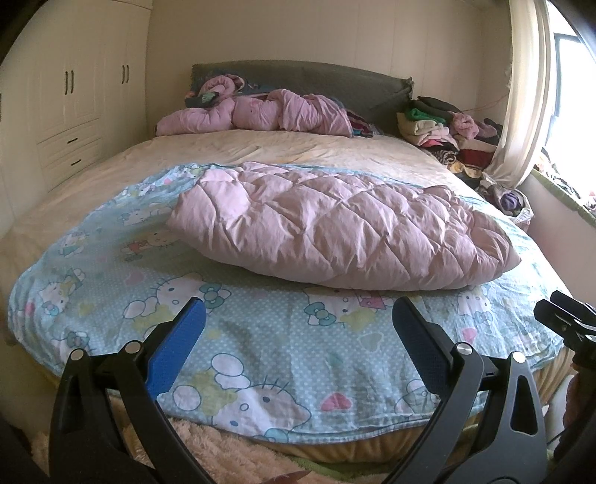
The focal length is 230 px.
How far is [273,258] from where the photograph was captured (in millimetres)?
253

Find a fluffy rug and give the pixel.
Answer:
(223, 450)

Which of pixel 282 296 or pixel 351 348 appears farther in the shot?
pixel 282 296

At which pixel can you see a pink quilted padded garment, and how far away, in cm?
(335,228), 26.4 cm

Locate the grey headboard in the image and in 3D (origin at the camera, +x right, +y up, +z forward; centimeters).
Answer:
(335, 82), at (34.4, 141.3, 172.5)

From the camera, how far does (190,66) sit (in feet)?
5.704

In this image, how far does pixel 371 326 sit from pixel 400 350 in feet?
0.160

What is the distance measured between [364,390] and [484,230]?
343mm

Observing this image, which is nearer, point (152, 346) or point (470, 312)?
point (152, 346)

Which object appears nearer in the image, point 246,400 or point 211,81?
point 246,400

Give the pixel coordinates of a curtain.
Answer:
(521, 93)

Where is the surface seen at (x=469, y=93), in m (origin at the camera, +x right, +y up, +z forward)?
(1.987, 1.667, 1.684)

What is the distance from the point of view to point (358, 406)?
0.583 feet

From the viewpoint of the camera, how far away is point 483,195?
4.392 feet

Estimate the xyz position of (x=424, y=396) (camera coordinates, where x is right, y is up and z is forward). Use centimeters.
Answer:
(14.0, -17.6, 18.0)

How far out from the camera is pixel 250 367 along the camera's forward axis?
0.207m

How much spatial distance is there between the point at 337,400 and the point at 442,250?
0.754 ft

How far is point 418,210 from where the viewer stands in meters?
0.319

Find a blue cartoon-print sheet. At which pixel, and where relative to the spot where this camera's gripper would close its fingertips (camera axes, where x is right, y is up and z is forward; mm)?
[283, 342], offset (-15, -81, 102)

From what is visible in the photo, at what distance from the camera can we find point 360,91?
5.689 ft

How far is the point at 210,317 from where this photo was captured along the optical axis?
24.6 cm

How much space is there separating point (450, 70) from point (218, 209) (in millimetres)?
2885
